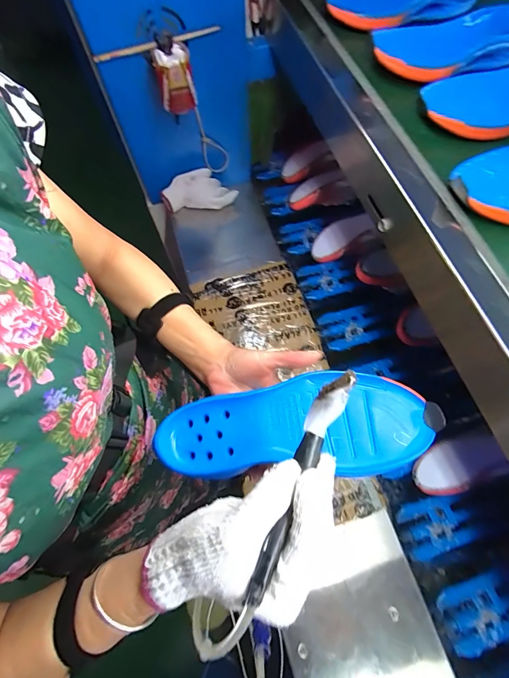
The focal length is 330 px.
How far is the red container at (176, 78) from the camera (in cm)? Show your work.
Edges: (173, 42), (186, 113)
Real size ~ 13.3 cm
Apparent size = sqrt((186 - 173)**2 + (113 - 42)**2) = 72 px
Depth = focal length * real size / apparent size = 330 * 13.3 / 72 = 61.0 cm
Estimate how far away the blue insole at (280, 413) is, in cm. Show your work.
Edges: (158, 427), (446, 424)
Real size ~ 28.1 cm
Apparent size = sqrt((446 - 158)**2 + (427 - 424)**2) = 288 px
Depth = focal length * real size / apparent size = 330 * 28.1 / 288 = 32.2 cm
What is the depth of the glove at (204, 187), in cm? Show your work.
Edges: (161, 195), (237, 190)
Real size ~ 19.4 cm
Apparent size = sqrt((237 - 161)**2 + (195 - 190)**2) = 76 px
Depth = focal length * real size / apparent size = 330 * 19.4 / 76 = 84.2 cm
